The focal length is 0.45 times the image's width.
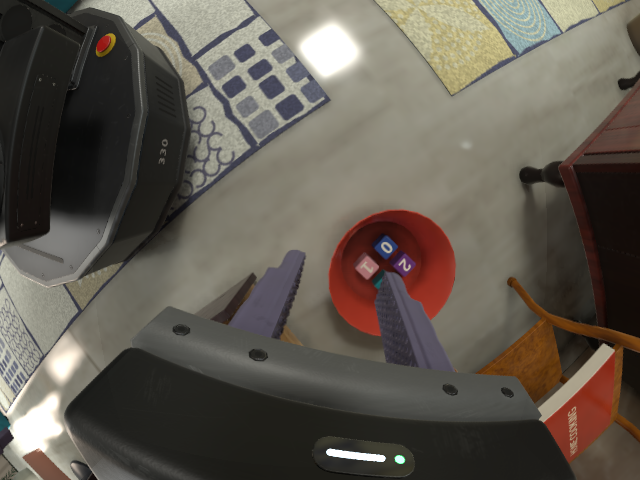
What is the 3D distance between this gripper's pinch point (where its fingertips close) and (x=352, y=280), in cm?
48.6

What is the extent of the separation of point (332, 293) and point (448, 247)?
0.25 meters

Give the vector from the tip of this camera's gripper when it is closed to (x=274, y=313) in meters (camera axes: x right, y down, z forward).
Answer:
(-0.031, 0.003, -0.079)

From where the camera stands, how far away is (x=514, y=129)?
1.980 feet

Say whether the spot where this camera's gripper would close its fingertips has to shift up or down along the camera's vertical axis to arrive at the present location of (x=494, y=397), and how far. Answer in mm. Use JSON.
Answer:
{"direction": "down", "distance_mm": 19}

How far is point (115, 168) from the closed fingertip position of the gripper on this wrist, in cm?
40.6

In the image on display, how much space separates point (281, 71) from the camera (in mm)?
577

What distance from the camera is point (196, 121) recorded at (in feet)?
1.95

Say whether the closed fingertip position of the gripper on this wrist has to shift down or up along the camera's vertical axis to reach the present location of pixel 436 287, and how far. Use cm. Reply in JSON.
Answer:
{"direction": "down", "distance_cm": 7.8}

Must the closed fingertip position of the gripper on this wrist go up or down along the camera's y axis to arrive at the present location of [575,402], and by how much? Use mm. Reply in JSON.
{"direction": "down", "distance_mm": 212}

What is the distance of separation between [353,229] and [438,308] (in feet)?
0.81

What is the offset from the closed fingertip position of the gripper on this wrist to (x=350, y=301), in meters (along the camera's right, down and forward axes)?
(0.053, 0.109, 0.434)

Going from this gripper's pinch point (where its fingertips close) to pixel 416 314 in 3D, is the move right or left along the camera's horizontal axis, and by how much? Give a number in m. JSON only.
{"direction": "right", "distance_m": 0.031}

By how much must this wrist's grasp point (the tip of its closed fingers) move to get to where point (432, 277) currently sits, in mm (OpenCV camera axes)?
(237, 59, 425)

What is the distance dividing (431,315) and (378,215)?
23.9 centimetres

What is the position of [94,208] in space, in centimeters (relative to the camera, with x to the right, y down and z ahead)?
(-37.4, -5.2, 37.6)

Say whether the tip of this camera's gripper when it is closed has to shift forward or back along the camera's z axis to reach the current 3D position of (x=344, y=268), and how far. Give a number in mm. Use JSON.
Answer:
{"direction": "forward", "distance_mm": 472}

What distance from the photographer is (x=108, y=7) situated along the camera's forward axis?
1.685 feet

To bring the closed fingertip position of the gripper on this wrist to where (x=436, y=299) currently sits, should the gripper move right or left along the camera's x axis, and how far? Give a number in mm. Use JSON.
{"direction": "right", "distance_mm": 235}

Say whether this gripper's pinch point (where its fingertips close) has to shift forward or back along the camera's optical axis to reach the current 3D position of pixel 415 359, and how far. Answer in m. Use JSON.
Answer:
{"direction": "back", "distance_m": 0.089}
